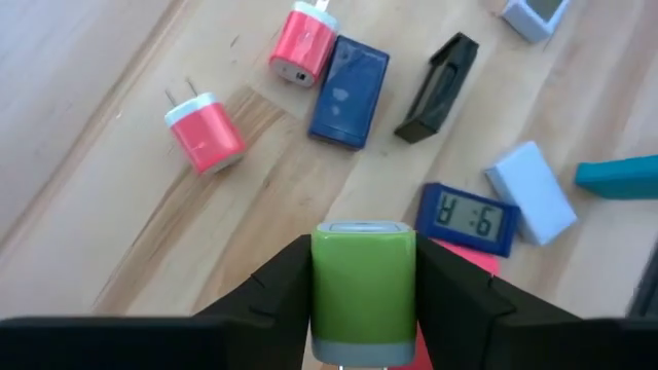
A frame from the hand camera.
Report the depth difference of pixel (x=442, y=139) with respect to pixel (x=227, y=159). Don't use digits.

four centimetres

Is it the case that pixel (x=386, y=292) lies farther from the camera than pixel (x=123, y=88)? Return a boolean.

false

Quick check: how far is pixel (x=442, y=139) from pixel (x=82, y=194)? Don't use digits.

twenty-two centimetres

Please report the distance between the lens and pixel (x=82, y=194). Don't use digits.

eighteen centimetres

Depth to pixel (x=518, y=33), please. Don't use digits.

twenty-four centimetres

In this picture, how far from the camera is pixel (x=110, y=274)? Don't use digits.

eighteen centimetres

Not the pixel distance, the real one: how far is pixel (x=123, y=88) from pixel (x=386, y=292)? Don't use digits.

eighteen centimetres

